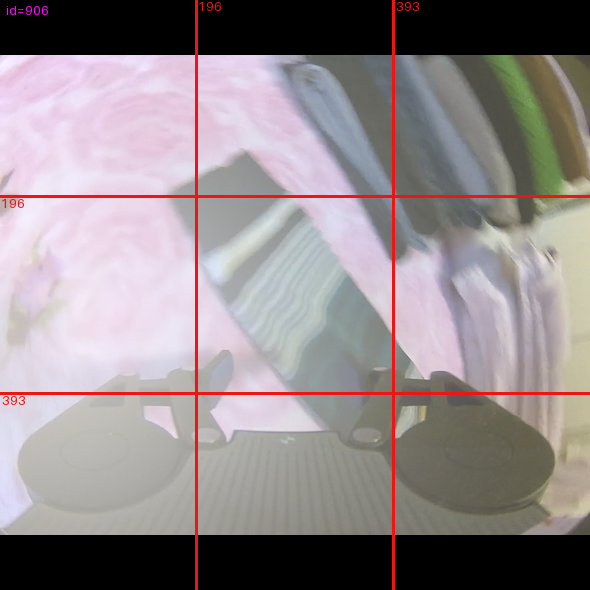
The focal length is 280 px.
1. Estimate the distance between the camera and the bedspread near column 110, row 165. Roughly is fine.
13 centimeters
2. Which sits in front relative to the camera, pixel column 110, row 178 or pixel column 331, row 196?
Pixel column 110, row 178
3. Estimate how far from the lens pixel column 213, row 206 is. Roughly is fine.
17 centimeters
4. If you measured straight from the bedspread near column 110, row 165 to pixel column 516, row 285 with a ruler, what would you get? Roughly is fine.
62 centimeters
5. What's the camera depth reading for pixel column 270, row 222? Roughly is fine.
20 centimeters
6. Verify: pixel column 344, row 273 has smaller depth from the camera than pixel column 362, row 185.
Yes
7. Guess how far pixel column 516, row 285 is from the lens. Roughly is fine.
40 centimeters
